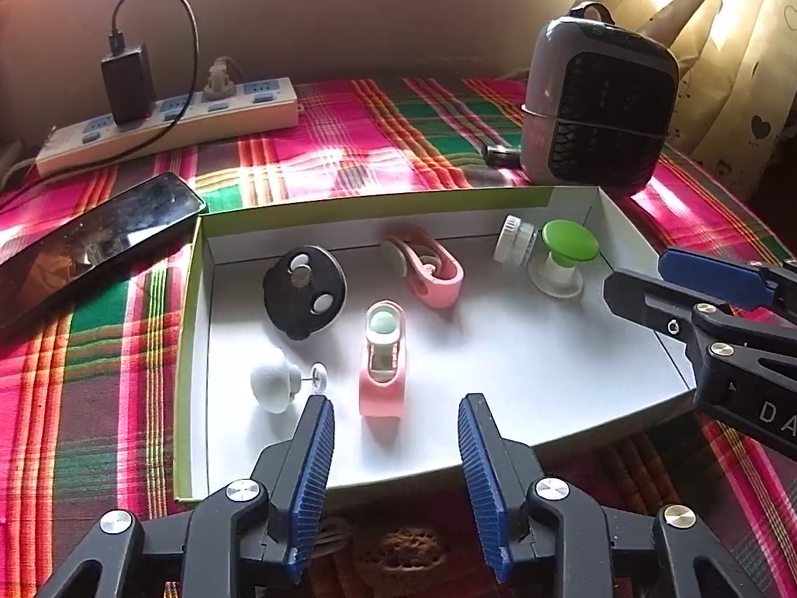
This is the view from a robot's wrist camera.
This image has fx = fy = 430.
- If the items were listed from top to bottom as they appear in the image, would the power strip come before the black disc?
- yes
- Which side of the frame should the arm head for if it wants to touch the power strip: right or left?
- left
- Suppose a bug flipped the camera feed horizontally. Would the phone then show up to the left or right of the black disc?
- right
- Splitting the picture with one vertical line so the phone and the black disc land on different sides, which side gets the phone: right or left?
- left
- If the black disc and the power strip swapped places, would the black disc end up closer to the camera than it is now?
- no
